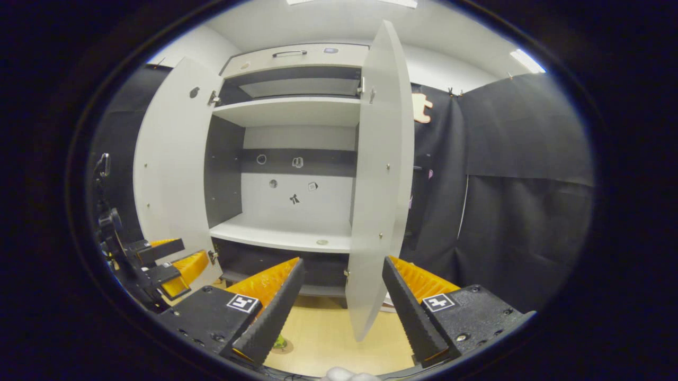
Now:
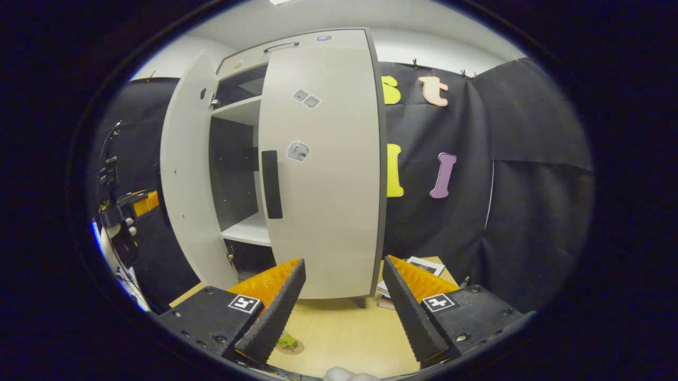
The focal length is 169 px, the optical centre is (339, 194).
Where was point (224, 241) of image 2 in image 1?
[211, 239]
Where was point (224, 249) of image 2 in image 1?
[211, 247]
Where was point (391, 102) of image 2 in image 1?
hidden
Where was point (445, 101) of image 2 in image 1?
[428, 118]
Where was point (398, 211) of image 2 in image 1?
hidden
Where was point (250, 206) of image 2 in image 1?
[236, 206]
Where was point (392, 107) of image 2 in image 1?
hidden
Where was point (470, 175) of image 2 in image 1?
[445, 188]
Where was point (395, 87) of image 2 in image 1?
hidden
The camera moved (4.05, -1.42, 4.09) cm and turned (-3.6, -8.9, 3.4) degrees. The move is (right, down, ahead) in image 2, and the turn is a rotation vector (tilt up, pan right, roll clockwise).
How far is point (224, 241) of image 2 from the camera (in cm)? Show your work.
Match in image 1: (211, 239)
Lens distortion: too large to triangulate
Depth by eye ≈ 47.8 cm
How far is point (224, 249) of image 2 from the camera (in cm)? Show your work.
Match in image 1: (211, 247)
Lens distortion: too large to triangulate
Depth by eye ≈ 46.8 cm
